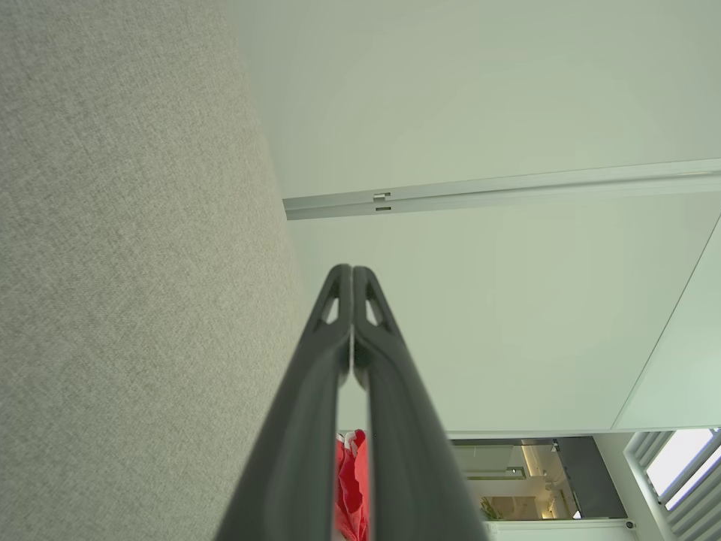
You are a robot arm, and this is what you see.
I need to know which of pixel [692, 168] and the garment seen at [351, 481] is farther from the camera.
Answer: Pixel [692, 168].
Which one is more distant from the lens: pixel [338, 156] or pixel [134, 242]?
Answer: Pixel [338, 156] is further away.
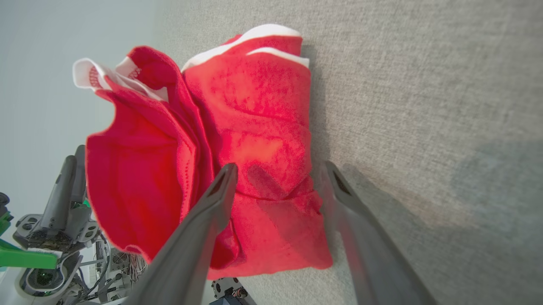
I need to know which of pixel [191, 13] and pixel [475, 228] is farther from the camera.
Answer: Pixel [191, 13].
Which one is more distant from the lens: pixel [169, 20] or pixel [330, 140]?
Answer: Pixel [169, 20] is further away.
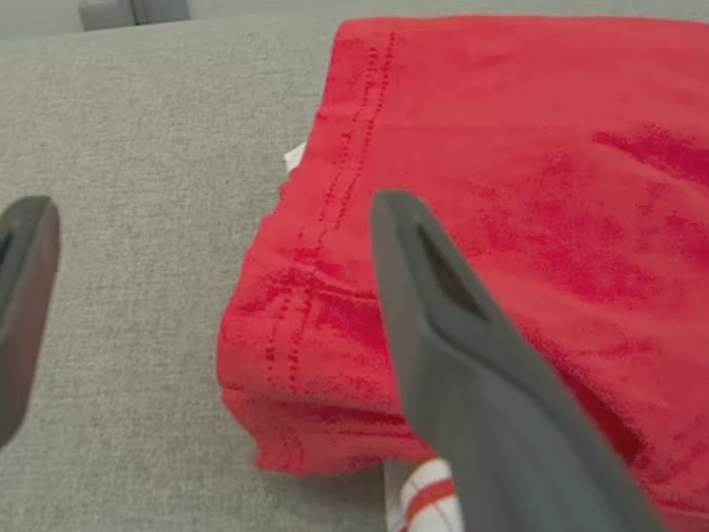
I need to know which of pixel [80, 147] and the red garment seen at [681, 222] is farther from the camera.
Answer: Pixel [80, 147].
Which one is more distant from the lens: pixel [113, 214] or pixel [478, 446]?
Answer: Pixel [113, 214] is further away.
